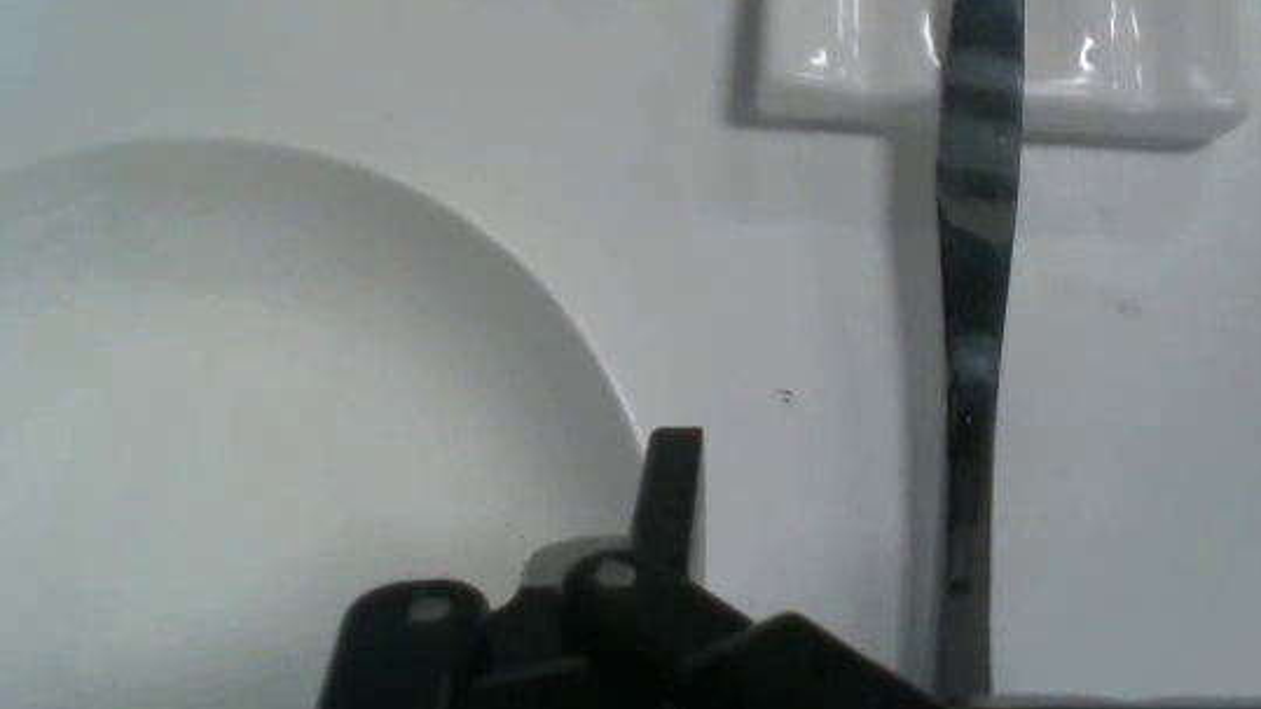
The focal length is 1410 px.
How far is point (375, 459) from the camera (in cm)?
28.7
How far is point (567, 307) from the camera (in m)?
0.300
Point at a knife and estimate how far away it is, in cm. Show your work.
Pixel: (981, 263)
Edge pixels: (942, 253), (1012, 257)
Apparent size = √((1012 − 942)² + (257 − 253)²) = 70 px
Real size ≈ 1.5 cm
Distance = focal length × real size ÷ apparent size = 1410 × 1.5 ÷ 70 = 30.2 cm
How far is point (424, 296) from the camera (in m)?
0.286
